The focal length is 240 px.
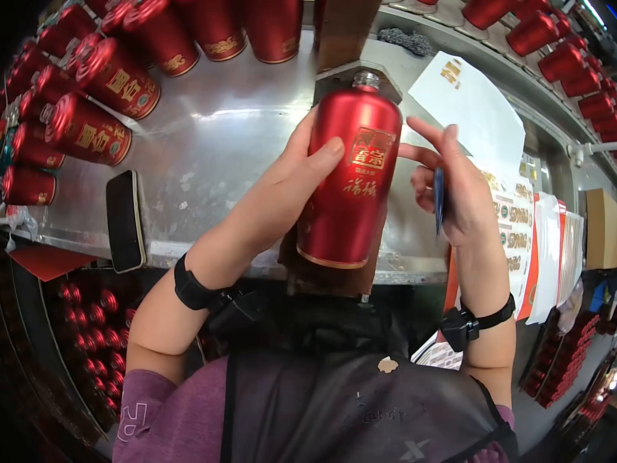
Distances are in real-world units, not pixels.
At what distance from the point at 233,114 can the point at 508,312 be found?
17.99 inches

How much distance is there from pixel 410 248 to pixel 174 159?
0.37 meters

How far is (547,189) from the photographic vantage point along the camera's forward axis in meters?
0.40

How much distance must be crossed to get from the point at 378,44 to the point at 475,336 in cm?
48.7

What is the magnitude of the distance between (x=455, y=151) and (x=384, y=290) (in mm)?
319

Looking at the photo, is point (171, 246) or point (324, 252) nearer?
point (324, 252)

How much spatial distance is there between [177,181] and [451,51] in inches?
22.35

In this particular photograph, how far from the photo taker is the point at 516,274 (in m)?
0.32

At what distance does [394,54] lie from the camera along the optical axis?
318 millimetres

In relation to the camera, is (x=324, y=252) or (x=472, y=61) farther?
(x=472, y=61)

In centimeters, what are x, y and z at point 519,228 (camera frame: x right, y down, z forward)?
(39.2, -0.7, 31.4)

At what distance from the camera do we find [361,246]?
22.8cm

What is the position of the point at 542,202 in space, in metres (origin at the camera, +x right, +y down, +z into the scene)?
(0.503, -0.067, 0.323)

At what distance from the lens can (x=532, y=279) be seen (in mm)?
327

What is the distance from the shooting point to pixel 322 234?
0.22m

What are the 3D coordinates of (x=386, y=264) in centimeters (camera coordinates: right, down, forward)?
(10.8, 4.6, 31.6)

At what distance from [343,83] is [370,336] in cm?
31.7

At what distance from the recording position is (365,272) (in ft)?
0.87

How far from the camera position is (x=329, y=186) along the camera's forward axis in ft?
0.66

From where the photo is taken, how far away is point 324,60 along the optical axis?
0.624 ft
